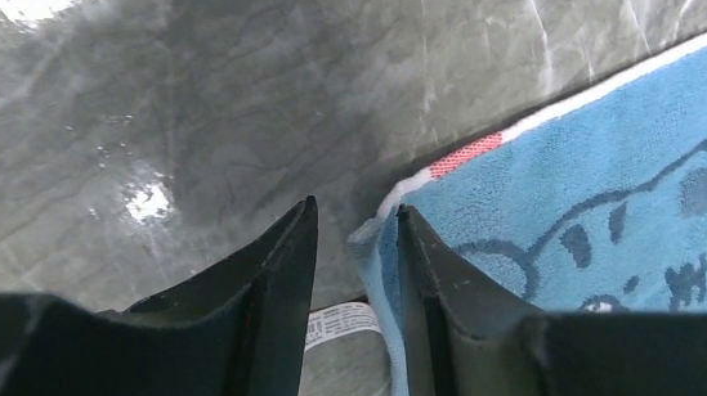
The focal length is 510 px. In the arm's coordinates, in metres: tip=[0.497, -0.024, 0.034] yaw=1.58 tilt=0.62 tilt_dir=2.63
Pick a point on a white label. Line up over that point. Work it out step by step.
White label: pixel (350, 318)
Where the gripper would land: (340, 189)
Gap right in the image ≈ 0.004 m
Gap up in the image ≈ -0.055 m
Image right, in the arm's axes = (cos(yaw), sin(yaw)) = (cos(1.58), sin(1.58)) = (-0.009, 1.000)
Image up, in the arm's axes = (-sin(yaw), cos(yaw)) = (-1.000, -0.009)
Move = gap right × image right + gap up × image up = 0.004 × (-0.009, 1.000) + (-0.055) × (-1.000, -0.009) = (0.055, 0.004) m
Target = tip + move = (0.497, -0.024) + (0.055, 0.004) = (0.552, -0.020) m
Length of the move = √(0.055² + 0.004²) = 0.055 m
Lined up before moving (within 0.02 m)? 0.055 ≥ 0.02, so no
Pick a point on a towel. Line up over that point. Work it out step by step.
Towel: pixel (634, 196)
Where the gripper would land: (340, 189)
Gap right in the image ≈ 0.130 m
Gap up in the image ≈ -0.021 m
Image right, in the arm's axes = (cos(yaw), sin(yaw)) = (cos(1.58), sin(1.58)) = (-0.009, 1.000)
Image up, in the arm's axes = (-sin(yaw), cos(yaw)) = (-1.000, -0.009)
Move = gap right × image right + gap up × image up = 0.130 × (-0.009, 1.000) + (-0.021) × (-1.000, -0.009) = (0.020, 0.130) m
Target = tip + move = (0.497, -0.024) + (0.020, 0.130) = (0.517, 0.106) m
Length of the move = √(0.020² + 0.130²) = 0.132 m
Lined up before moving (within 0.02 m)? 0.132 ≥ 0.02, so no
